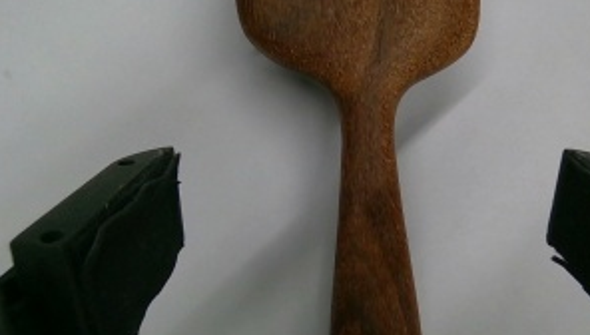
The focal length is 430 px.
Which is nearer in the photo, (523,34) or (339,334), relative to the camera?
(339,334)

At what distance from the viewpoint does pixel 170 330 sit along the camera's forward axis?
0.145 metres

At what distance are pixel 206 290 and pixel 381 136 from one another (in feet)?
0.254

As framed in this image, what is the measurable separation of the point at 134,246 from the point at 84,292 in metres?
0.012

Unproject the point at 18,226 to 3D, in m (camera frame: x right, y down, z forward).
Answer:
(-0.089, 0.019, 0.148)

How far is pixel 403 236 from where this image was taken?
0.132m

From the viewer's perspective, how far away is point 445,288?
0.153 meters

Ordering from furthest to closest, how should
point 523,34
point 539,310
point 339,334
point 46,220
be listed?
point 523,34 → point 539,310 → point 339,334 → point 46,220

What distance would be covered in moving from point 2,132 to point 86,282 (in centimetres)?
11.3

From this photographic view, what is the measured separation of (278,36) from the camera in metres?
0.132

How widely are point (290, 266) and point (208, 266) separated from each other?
2.8 cm

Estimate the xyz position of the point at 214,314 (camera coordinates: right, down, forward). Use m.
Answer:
(-0.026, 0.049, 0.147)

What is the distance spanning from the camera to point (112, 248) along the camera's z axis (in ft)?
0.236

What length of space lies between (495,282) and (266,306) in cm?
8.5

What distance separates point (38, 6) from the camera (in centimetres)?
16.3

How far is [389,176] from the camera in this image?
0.132 meters

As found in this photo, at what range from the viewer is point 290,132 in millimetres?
160

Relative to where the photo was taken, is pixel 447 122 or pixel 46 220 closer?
pixel 46 220

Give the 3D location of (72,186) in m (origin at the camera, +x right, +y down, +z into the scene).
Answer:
(-0.074, 0.006, 0.151)

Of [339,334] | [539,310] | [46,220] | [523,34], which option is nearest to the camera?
[46,220]

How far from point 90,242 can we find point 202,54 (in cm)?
10.9

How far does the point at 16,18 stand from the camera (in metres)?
0.161
